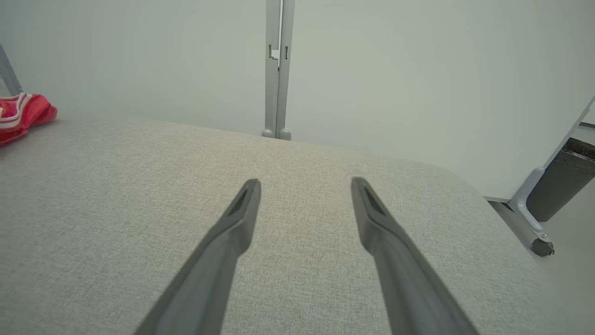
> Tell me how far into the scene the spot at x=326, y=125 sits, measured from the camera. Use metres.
approx. 0.756 m
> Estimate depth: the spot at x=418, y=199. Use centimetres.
approx. 33.2 cm
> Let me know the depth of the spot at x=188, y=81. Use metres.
approx. 0.716 m
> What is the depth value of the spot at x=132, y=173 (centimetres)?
approx. 29.9 cm
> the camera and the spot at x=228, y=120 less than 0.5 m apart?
no
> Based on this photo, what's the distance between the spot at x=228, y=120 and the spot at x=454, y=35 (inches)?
approx. 27.3 in
